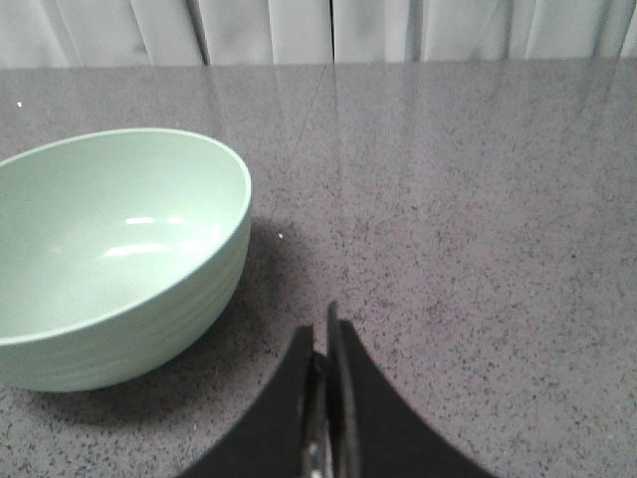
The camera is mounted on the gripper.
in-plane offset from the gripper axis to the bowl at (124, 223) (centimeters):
15.3 left / 6.0 down
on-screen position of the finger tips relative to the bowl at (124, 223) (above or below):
below
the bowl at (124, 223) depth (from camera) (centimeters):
38.2
